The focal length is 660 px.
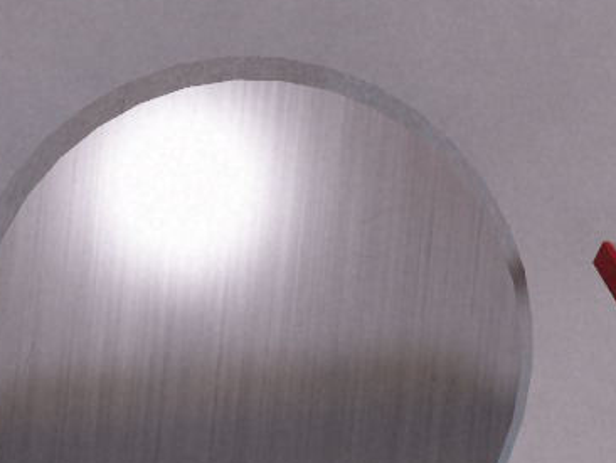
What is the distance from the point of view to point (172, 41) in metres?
0.122

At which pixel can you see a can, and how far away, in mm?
(244,329), 94 mm

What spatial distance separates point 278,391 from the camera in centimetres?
9.6

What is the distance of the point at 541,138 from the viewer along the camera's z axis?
0.138 metres

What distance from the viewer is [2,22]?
115mm

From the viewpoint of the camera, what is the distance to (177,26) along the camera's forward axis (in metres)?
0.122

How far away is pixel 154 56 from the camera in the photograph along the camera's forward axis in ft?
0.398
